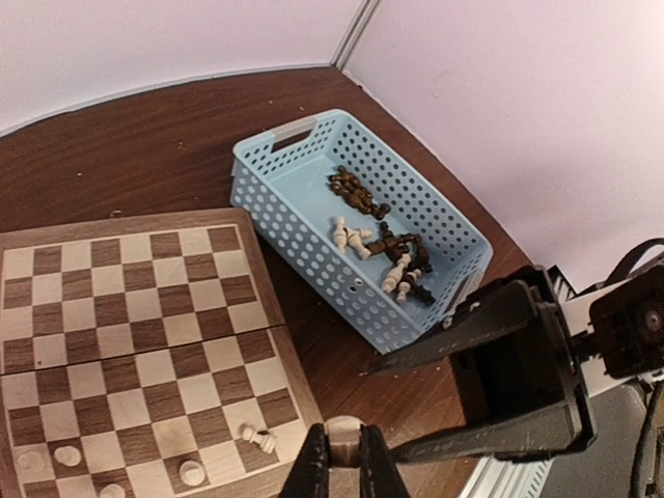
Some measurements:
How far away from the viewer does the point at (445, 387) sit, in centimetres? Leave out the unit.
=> 39.4
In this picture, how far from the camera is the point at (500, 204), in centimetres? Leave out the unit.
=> 70.3
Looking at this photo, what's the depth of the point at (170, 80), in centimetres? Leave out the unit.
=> 49.7
